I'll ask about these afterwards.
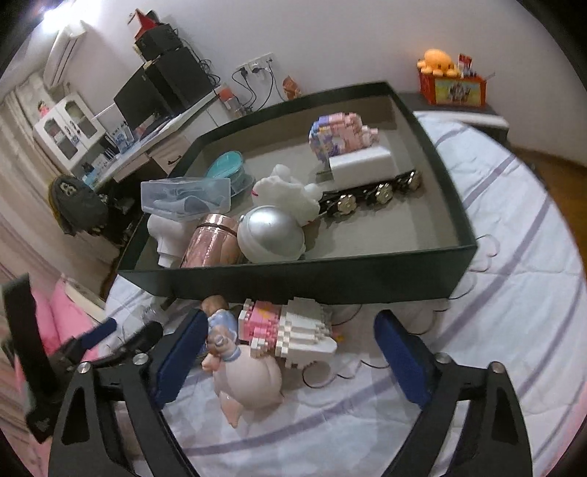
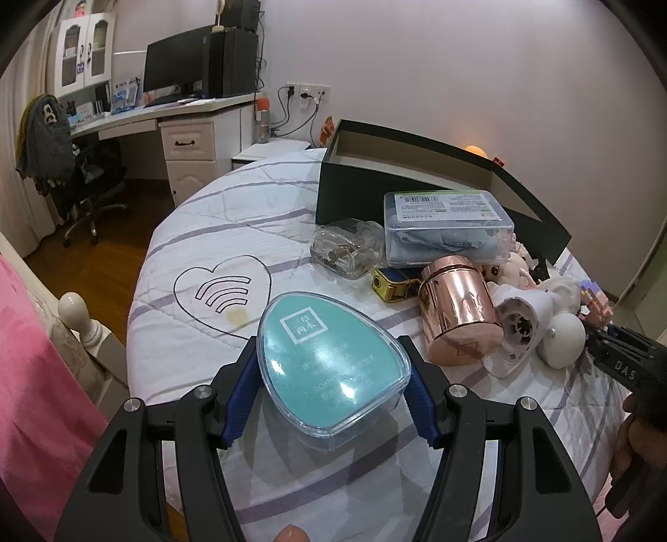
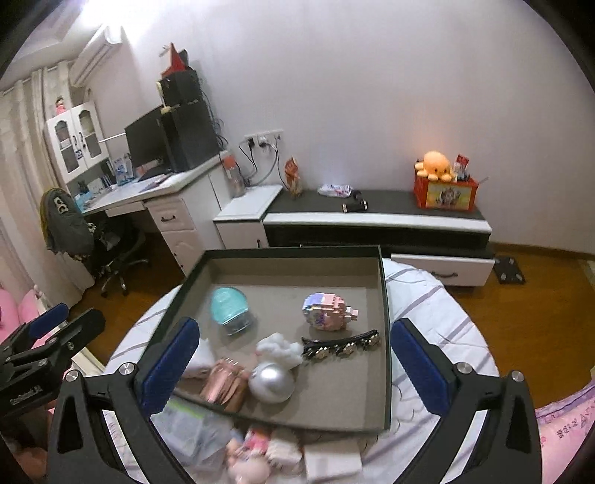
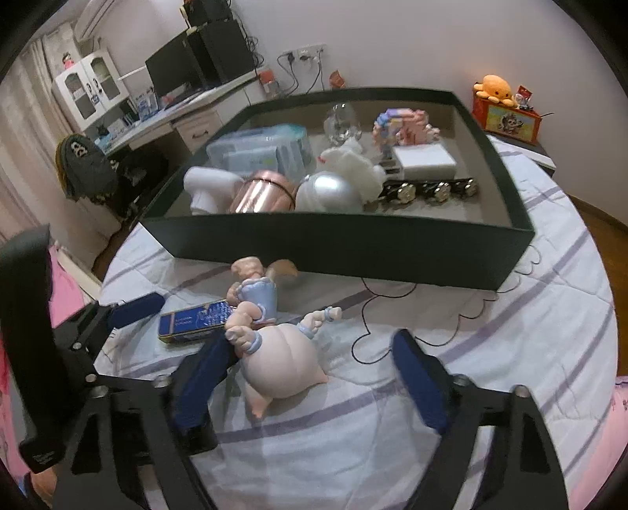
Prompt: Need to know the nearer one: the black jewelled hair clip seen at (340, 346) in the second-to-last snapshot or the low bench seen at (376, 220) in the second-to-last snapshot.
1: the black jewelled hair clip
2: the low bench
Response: 1

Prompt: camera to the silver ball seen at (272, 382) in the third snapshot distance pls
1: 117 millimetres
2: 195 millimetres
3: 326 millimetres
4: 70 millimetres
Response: 2

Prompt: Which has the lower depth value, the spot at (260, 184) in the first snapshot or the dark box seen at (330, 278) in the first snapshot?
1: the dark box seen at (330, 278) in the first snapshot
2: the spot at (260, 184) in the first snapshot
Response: 1

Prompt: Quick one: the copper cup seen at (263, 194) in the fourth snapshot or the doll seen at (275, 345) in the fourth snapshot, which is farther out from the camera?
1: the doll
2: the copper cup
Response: 2

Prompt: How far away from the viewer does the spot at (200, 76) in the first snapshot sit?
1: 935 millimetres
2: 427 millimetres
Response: 1

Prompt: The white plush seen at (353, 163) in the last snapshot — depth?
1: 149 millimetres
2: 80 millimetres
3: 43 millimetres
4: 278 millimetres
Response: 1

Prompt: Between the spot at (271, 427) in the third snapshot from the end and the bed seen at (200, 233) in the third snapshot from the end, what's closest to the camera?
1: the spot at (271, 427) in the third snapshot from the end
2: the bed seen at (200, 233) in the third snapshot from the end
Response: 1

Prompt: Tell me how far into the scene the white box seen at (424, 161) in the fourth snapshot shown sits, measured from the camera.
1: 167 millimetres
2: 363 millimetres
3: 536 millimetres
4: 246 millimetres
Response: 1

